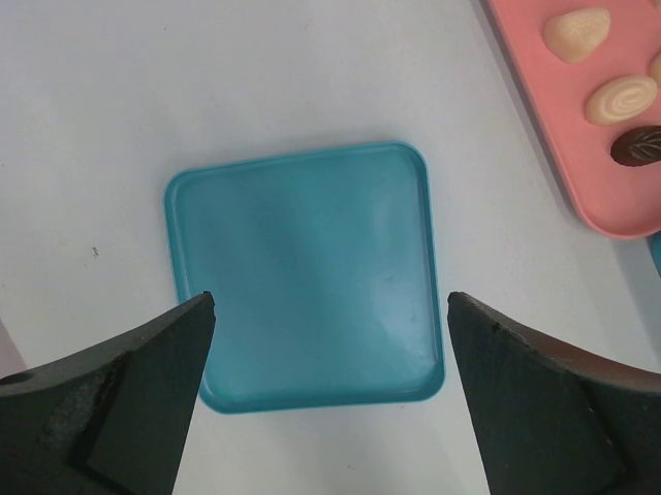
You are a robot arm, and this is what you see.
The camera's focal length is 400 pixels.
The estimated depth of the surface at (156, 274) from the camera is 30.5 cm.
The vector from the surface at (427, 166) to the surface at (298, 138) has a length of 9.0 cm.
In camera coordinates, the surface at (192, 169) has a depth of 28.8 cm.
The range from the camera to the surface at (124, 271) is 30.7 cm.
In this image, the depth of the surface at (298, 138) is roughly 27.9 cm.
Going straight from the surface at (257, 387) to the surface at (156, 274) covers 11.6 cm.
